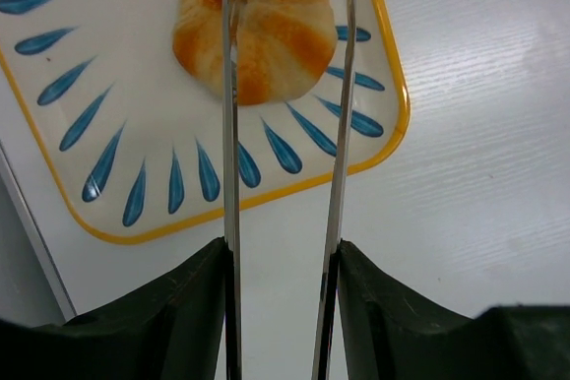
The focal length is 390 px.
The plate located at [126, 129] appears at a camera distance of 0.290 m.
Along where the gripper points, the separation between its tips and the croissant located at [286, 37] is 0.141 m.
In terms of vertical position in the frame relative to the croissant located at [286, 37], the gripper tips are further down.
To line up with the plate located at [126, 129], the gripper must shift left.
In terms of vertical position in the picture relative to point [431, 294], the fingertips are further up.
